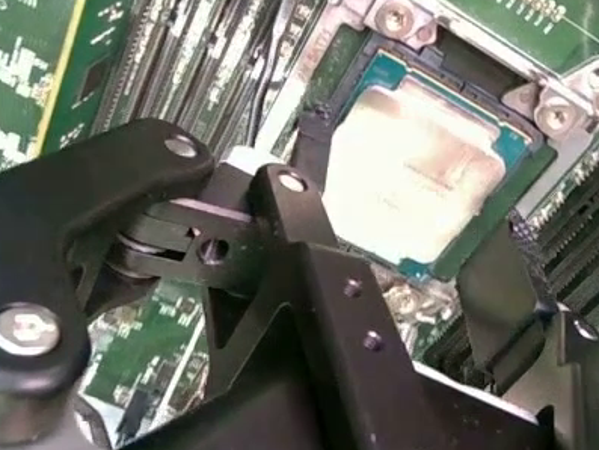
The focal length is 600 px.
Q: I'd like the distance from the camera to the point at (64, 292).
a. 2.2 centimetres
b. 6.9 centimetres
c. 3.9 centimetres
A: b.
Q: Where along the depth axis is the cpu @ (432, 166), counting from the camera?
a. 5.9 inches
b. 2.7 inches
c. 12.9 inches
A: a.
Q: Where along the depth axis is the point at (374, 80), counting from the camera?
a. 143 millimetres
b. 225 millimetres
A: a.
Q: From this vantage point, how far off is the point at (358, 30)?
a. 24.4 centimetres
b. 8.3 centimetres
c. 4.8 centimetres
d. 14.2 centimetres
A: d.
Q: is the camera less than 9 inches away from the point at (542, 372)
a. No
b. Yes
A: b.
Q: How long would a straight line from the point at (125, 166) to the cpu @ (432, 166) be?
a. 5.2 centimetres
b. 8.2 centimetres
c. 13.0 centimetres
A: b.
